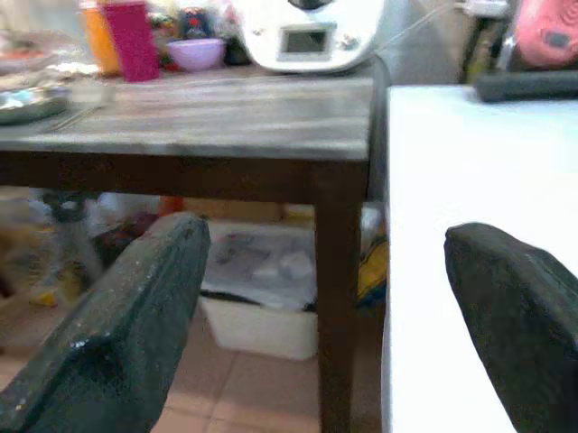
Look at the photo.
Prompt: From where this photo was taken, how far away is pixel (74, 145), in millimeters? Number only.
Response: 488

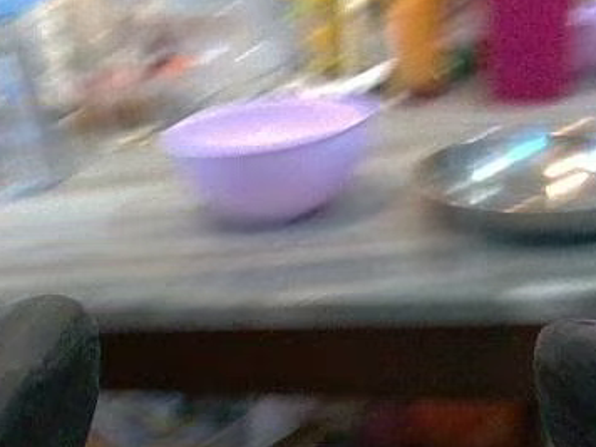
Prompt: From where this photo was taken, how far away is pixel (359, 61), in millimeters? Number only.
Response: 867

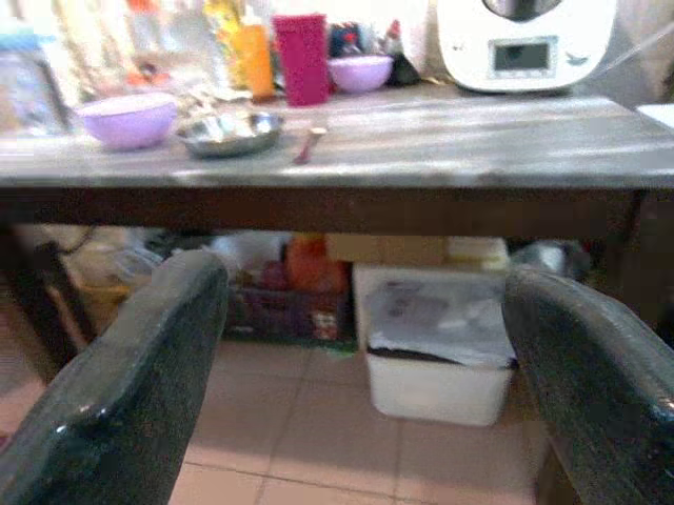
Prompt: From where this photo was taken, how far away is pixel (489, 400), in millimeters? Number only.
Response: 929

